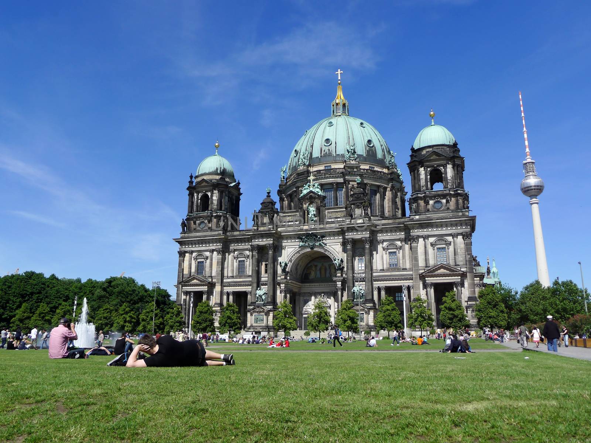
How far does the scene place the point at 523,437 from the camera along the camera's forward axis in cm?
666

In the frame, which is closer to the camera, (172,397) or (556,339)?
(172,397)

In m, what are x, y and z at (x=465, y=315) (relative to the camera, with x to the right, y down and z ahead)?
(22.31, 12.36, 63.38)

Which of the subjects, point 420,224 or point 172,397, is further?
point 420,224

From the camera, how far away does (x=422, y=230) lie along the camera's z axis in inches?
2884

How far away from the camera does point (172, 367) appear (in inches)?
538

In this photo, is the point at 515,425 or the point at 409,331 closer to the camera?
the point at 515,425

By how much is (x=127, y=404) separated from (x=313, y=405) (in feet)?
10.5

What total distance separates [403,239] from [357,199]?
32.7ft

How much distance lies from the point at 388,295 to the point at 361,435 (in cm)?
6895

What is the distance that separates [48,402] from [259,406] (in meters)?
3.62

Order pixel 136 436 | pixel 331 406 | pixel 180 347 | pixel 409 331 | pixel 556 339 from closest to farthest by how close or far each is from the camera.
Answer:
1. pixel 136 436
2. pixel 331 406
3. pixel 180 347
4. pixel 556 339
5. pixel 409 331

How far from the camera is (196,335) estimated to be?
76688mm

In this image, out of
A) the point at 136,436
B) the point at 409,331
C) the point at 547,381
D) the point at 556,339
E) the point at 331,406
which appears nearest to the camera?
the point at 136,436

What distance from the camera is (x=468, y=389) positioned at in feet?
32.7

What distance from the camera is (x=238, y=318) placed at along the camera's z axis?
246 feet

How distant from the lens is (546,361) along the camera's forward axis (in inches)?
714

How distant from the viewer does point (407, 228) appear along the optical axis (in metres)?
75.1

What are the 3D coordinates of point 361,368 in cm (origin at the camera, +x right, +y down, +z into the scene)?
(209, 469, 1537)

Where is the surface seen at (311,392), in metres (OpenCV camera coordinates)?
(0.32, 3.47, 9.76)

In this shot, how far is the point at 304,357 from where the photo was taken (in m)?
24.5

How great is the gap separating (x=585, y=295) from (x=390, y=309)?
35.6 m

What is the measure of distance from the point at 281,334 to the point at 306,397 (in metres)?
66.1
